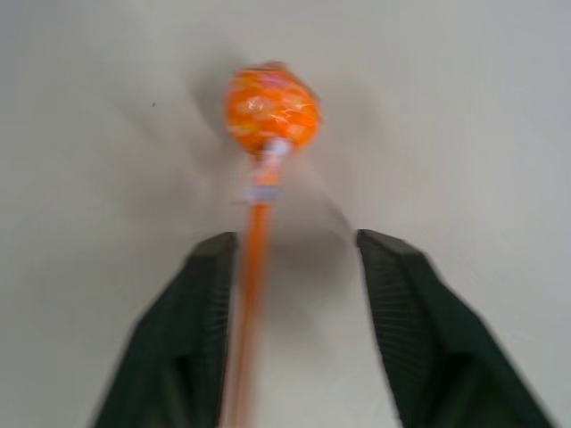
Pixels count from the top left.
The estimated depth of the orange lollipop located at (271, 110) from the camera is 9.5 cm.
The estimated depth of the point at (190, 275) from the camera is 7.4 cm.
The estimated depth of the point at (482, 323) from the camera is 6.5 cm.
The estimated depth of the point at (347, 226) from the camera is 11.2 cm.
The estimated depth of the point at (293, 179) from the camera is 11.5 cm.
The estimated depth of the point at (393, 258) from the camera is 7.8 cm.
